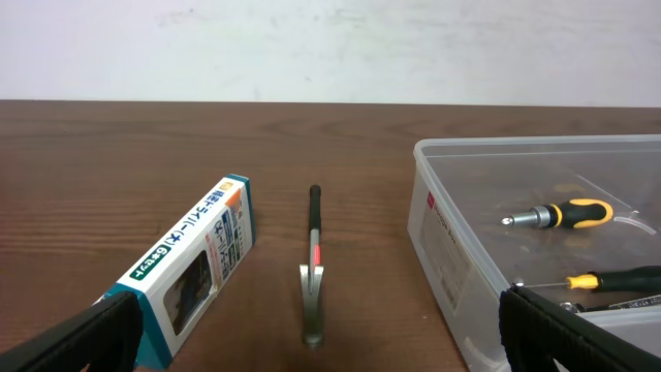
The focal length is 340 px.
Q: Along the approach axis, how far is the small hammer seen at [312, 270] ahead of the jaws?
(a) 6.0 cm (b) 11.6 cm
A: b
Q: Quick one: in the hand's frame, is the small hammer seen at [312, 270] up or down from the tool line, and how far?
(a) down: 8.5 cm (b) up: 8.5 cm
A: a
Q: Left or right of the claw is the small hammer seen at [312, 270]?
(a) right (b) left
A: b
